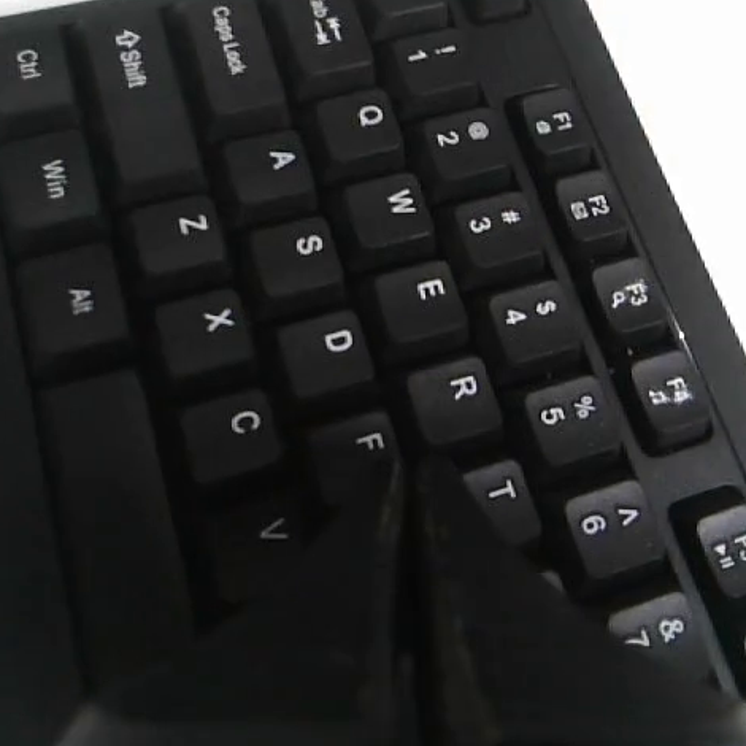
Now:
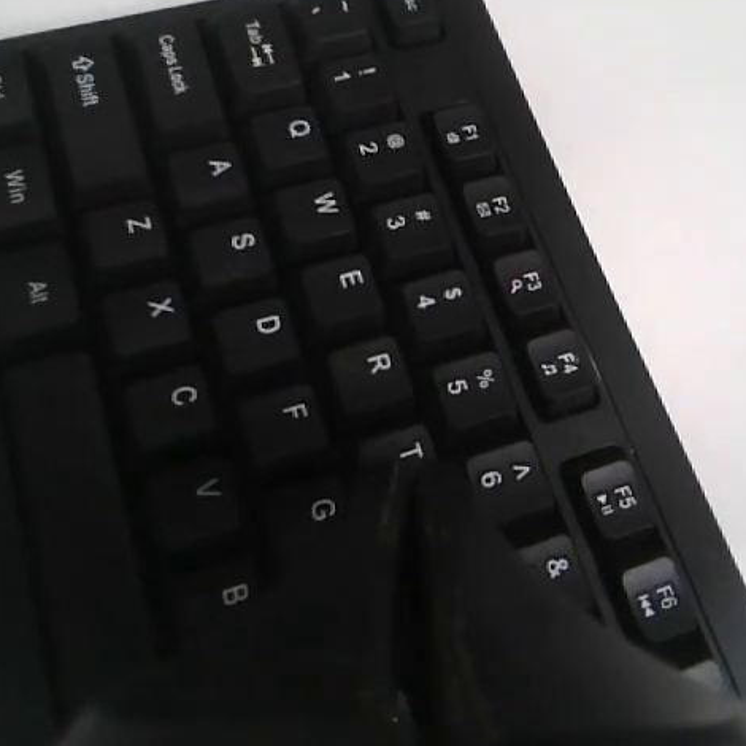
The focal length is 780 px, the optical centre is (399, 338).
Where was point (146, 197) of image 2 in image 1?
[201, 193]
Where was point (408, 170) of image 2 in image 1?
[493, 164]
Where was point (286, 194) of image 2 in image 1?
[356, 190]
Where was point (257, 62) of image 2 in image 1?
[323, 39]
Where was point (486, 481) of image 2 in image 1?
[588, 527]
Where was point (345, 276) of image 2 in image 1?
[423, 286]
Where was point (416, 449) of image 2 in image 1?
[507, 488]
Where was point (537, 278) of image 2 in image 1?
[641, 291]
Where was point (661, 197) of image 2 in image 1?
out of view
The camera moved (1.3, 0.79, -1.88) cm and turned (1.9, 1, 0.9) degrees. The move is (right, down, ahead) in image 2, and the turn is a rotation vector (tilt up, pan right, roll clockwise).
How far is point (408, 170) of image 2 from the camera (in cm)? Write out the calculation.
Match in image 1: (493, 164)
Lens distortion: small
With the camera's turn undone = (493, 164) rotated by (-1.9, -1, -0.9) degrees = (476, 190)
Parallax in x = 476 - 408 = 68 px
Pixels from centre = 476 - 399 = 77 px
Depth = (focal length · move right - pixels from centre · move ahead) / parallax = (780 · 1.3 - 77 · (-1.88)) / 68 = (1014 - (-144.76)) / 68 = 1158.76 / 68 = 17.0 cm
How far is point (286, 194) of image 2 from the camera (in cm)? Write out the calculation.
Match in image 1: (356, 190)
Lens distortion: small
With the camera's turn undone = (356, 190) rotated by (-1.9, -1, -0.9) degrees = (341, 217)
Parallax in x = 341 - 286 = 55 px
Pixels from centre = 341 - 399 = -58 px
Depth = (focal length · move right - pixels from centre · move ahead) / parallax = (780 · 1.3 - (-58) · (-1.88)) / 55 = (1014 - 109.04) / 55 = 904.96 / 55 = 16.5 cm
